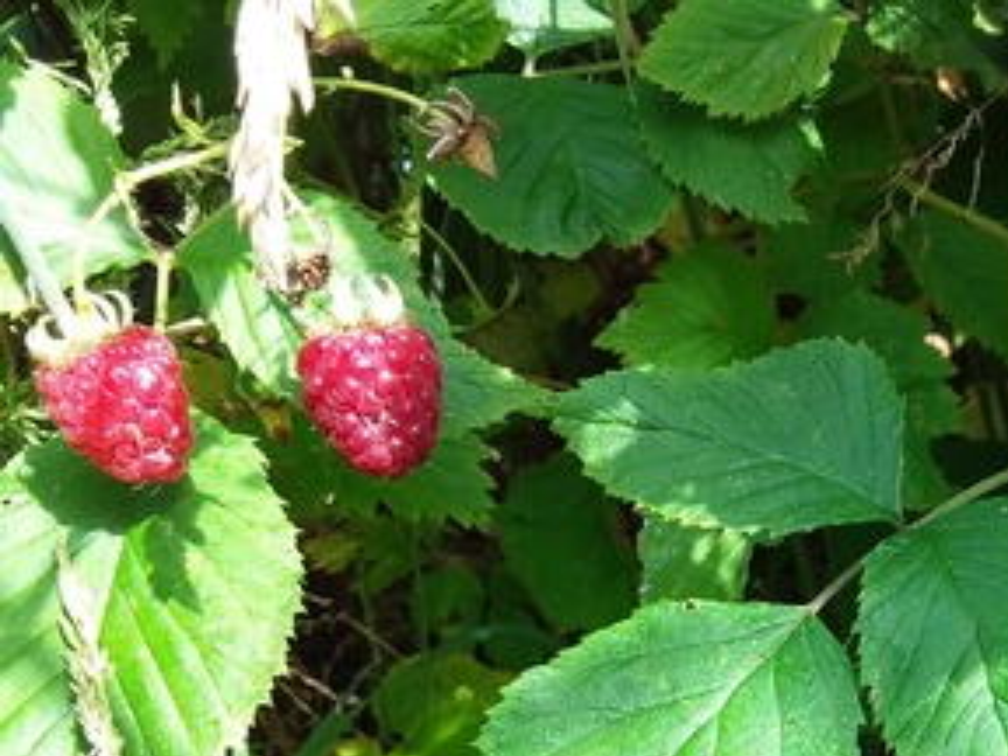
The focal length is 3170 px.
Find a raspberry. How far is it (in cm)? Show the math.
Pixel: (372, 383)
Edges: (348, 288), (397, 474)
Apparent size = √((397 - 348)² + (474 - 288)²) = 192 px
Physical size ≈ 2.2 cm
Distance from the camera = focal length × physical size / apparent size = 3170 × 2.2 / 192 = 36.3 cm
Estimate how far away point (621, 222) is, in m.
0.422
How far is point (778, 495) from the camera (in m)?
0.391
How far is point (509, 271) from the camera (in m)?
0.498
